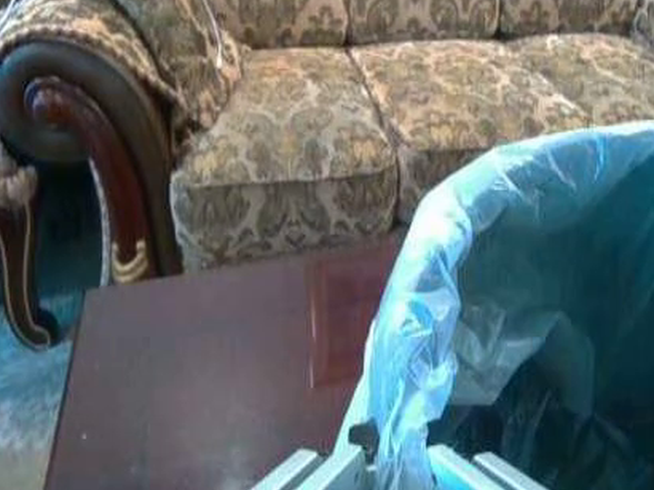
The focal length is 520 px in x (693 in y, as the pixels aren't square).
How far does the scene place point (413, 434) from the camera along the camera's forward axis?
0.185m

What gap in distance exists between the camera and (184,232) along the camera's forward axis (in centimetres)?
120.1

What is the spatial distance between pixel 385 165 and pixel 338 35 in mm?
552

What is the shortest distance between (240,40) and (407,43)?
1.697 ft

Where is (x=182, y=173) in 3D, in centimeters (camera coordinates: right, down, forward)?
(-31.7, -11.9, 117.3)

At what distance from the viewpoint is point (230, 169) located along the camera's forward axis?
3.833 feet

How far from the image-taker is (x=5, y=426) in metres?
1.272

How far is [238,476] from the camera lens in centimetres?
57.4

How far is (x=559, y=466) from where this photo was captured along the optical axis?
302 mm

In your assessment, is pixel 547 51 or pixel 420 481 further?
pixel 547 51

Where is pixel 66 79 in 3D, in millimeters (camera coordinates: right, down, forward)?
(-513, -246, 1063)

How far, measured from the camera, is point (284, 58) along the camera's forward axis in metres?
1.554

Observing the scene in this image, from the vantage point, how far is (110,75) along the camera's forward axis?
1.080m

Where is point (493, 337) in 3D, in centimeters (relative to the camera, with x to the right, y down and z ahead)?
(8.5, 3.5, 25.8)

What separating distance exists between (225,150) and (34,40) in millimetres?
391

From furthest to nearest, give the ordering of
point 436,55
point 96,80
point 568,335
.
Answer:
point 436,55
point 96,80
point 568,335

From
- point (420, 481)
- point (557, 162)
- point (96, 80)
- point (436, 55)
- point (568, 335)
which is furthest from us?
point (436, 55)

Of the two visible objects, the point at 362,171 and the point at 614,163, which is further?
the point at 362,171

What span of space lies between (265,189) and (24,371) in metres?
0.750

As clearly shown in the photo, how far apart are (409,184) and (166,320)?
0.678 meters

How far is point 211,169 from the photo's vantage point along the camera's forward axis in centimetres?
116.7

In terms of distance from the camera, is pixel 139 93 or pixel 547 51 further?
pixel 547 51

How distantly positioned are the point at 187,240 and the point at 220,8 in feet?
2.012
